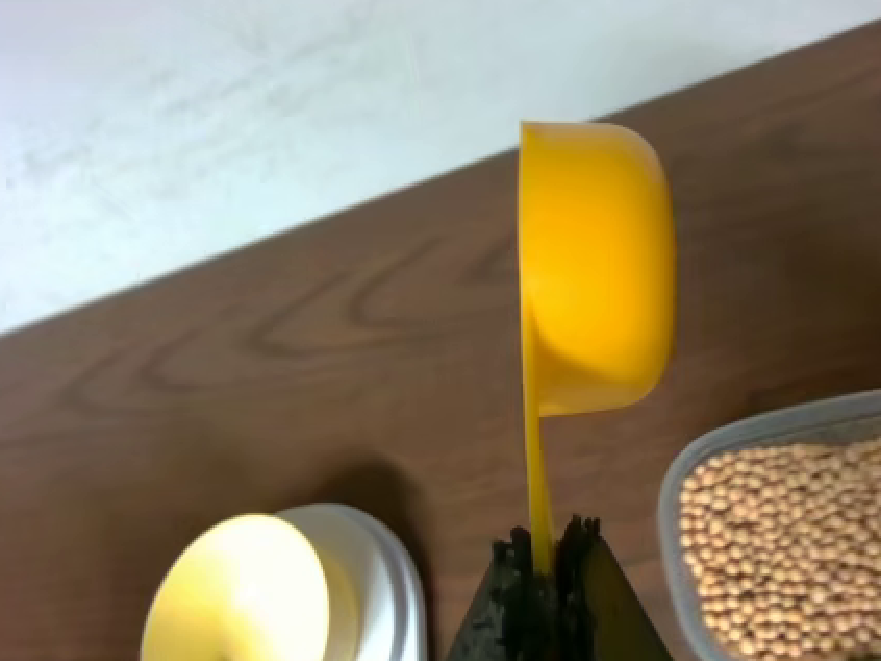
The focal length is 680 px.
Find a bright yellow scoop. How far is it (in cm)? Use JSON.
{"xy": [596, 219], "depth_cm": 10.9}
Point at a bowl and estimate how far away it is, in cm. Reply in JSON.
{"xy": [857, 418], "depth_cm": 30.3}
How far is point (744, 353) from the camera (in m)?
0.404
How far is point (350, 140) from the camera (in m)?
0.514
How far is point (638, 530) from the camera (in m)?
0.381
